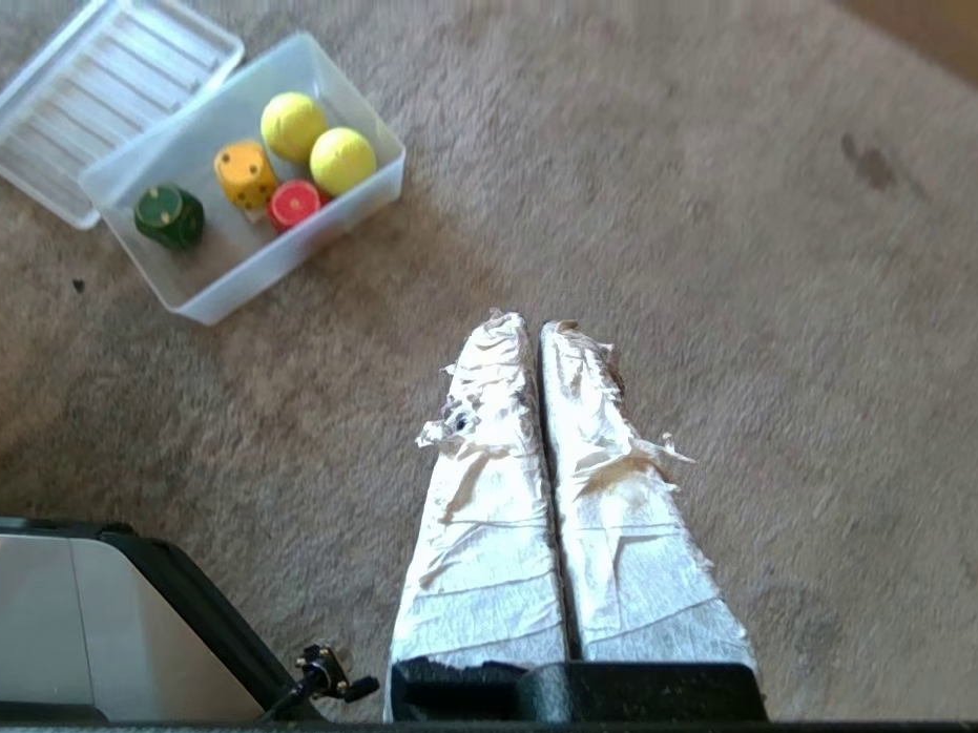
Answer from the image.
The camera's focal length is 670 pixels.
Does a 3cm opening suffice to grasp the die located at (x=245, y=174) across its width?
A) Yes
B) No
B
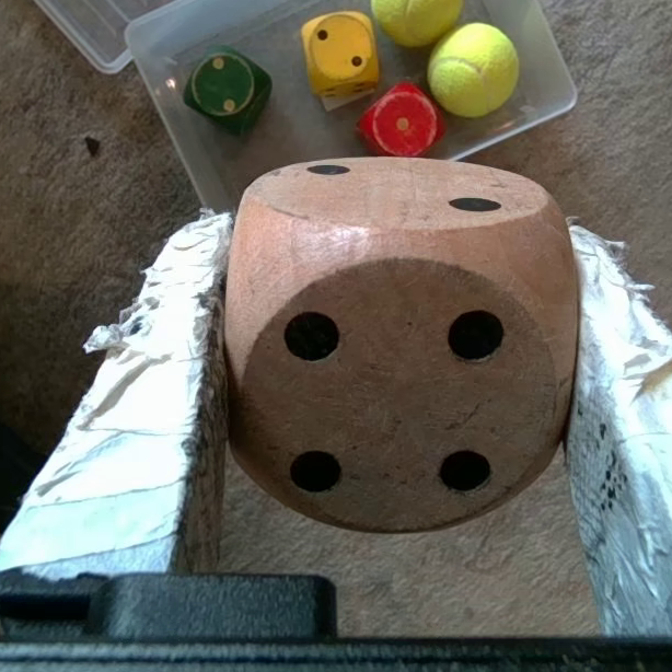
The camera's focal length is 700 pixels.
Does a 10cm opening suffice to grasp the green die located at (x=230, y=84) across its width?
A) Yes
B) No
A
